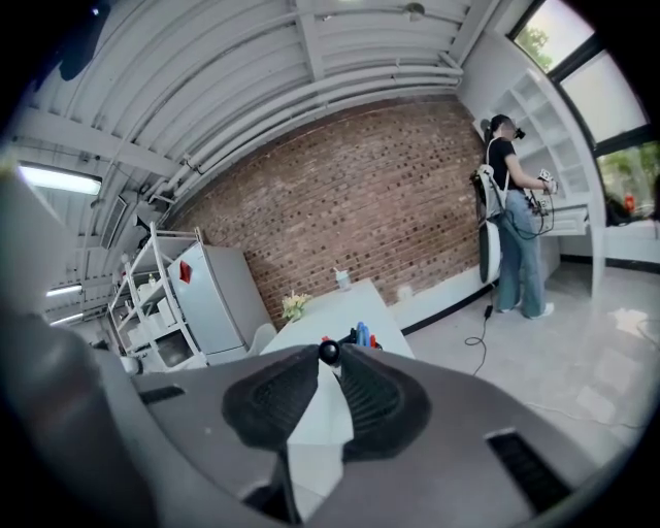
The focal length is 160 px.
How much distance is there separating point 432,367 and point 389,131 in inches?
81.86

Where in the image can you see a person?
(510, 205)

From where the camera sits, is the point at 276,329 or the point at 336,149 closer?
the point at 336,149

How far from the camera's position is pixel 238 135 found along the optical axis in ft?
3.939

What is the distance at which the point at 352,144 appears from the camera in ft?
4.592

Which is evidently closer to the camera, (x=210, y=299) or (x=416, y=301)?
(x=210, y=299)

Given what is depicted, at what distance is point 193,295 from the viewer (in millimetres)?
1023

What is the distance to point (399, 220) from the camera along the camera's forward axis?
1.432 meters

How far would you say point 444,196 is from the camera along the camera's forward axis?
1.355 m

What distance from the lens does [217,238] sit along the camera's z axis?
1.628 meters

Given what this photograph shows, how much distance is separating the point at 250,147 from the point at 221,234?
3.556 feet

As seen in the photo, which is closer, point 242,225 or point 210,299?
point 210,299

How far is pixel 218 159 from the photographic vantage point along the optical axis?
4.267 feet

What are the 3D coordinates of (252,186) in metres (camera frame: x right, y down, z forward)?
(-0.892, -0.899, 1.537)

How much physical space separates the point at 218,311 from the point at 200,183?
1.720m

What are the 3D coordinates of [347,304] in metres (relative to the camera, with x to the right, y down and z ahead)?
(0.095, 0.235, 0.913)

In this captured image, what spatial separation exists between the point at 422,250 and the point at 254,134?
211.7 cm

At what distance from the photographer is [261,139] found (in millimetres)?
1347
